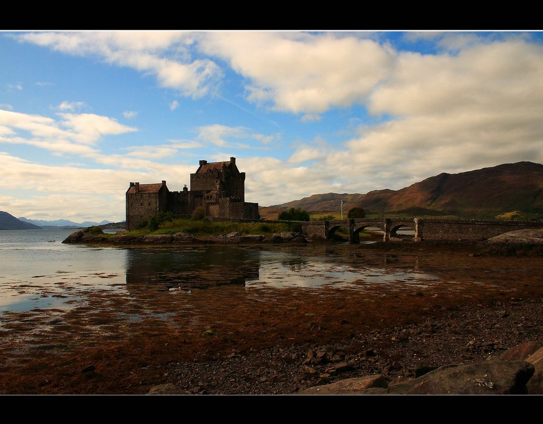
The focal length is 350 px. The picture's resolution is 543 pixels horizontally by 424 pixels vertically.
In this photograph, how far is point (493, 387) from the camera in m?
5.23

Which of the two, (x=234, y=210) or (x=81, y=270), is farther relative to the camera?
(x=234, y=210)

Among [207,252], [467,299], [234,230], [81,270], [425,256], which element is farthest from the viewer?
[234,230]

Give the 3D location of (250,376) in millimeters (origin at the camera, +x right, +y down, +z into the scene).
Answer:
(-483, 3732, 7818)

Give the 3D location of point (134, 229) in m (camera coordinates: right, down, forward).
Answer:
(-30.92, 3.94, 78.03)

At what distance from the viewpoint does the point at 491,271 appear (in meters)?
26.8

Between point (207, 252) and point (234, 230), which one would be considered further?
point (234, 230)

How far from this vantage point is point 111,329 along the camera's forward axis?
40.5 feet

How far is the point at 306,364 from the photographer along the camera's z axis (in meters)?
8.42

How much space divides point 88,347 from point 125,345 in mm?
1173

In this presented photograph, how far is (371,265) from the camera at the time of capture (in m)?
32.1

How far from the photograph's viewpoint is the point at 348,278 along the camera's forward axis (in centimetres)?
2464

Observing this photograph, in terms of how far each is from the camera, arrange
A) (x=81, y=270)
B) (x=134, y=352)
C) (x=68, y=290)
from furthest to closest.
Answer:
(x=81, y=270), (x=68, y=290), (x=134, y=352)

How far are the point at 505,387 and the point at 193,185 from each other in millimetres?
78131

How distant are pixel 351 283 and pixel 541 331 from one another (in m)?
12.2

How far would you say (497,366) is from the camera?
5.59 m

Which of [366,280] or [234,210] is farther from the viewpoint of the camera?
[234,210]

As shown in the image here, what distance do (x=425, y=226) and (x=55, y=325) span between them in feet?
169

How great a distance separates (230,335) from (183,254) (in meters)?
35.3

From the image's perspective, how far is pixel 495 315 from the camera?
12.7m

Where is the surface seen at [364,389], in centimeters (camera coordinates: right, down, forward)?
(157, 300, 582)

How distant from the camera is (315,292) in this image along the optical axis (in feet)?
62.6

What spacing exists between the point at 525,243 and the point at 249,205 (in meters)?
49.2
